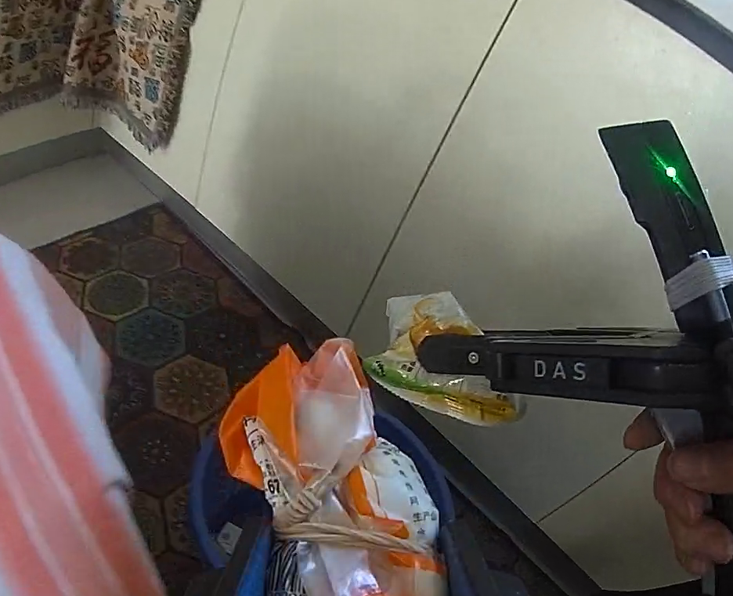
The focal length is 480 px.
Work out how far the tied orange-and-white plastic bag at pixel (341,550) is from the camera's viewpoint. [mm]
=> I'd estimate 99 mm.
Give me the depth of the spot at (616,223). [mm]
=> Roughly 438 mm.
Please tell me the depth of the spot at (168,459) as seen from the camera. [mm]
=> About 611 mm.
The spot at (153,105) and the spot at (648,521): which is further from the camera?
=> Farther: the spot at (153,105)
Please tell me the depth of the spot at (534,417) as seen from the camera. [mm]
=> 577 mm, roughly.
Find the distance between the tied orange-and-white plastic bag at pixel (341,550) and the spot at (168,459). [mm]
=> Best guess: 605 mm.
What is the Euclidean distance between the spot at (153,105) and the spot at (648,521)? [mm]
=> They're about 1056 mm apart.
